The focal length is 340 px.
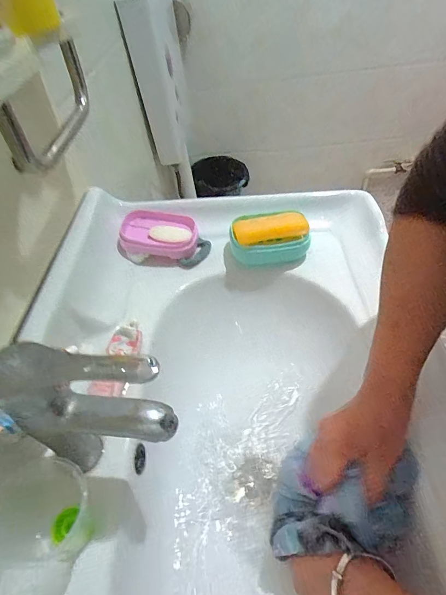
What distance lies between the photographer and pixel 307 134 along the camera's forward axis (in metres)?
1.558

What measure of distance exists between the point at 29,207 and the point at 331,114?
1.402 m

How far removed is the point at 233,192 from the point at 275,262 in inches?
45.94

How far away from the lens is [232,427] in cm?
48.5

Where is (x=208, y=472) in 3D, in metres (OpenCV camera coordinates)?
(-0.019, 0.229, 0.447)

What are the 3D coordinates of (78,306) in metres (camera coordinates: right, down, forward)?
(-0.187, 0.012, 0.443)

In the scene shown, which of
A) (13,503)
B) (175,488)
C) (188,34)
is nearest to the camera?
(13,503)

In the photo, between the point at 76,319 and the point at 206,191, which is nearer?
the point at 76,319

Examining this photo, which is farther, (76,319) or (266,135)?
(266,135)

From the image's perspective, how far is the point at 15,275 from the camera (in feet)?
2.207

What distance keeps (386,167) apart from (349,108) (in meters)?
0.346

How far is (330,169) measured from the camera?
5.518 ft

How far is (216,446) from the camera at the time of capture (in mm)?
469

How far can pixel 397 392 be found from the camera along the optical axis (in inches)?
12.58

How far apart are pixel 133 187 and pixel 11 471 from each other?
102.9cm

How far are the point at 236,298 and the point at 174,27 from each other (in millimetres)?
1116

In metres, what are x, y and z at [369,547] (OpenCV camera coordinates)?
(0.125, 0.212, 0.291)

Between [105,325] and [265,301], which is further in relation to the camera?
[265,301]

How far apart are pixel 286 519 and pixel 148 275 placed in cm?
36.8

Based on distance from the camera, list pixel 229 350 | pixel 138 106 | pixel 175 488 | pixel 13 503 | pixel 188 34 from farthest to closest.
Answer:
pixel 188 34
pixel 138 106
pixel 229 350
pixel 175 488
pixel 13 503

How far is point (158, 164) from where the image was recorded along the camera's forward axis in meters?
1.140

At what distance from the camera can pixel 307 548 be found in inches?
12.65

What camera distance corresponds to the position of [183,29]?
1207 mm
